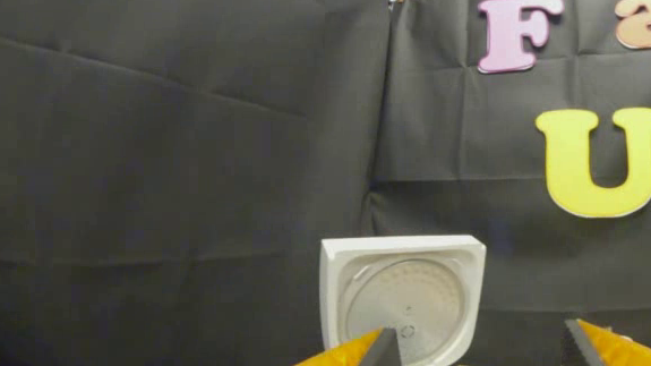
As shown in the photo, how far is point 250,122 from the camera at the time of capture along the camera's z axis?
908 mm

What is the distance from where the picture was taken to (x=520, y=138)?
2.891 ft

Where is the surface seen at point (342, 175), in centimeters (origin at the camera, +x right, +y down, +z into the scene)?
(5.2, -2.7, 111.6)

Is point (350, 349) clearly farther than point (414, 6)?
No

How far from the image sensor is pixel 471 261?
0.51 metres

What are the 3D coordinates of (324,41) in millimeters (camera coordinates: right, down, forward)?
(-34, -499, 1081)

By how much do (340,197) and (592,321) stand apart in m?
0.82

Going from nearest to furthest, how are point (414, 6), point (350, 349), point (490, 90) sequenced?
point (350, 349), point (490, 90), point (414, 6)

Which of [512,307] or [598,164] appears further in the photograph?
[512,307]

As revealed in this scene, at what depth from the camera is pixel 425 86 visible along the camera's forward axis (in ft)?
3.73

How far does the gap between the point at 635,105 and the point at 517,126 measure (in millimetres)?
348

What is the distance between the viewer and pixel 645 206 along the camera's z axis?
621 mm

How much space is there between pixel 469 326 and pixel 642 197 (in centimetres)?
58.3

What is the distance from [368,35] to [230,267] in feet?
3.24

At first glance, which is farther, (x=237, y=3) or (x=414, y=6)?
(x=414, y=6)

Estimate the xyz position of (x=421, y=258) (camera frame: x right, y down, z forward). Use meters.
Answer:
(0.130, 0.122, 0.486)

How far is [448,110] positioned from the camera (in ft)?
3.46

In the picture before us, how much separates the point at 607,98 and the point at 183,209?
1109 mm

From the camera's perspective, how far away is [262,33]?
919mm

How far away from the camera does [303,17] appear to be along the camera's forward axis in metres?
1.02

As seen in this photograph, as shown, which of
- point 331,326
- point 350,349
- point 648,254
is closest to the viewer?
point 350,349

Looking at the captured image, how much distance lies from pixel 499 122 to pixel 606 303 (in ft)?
2.14

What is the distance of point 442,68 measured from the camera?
3.647 feet
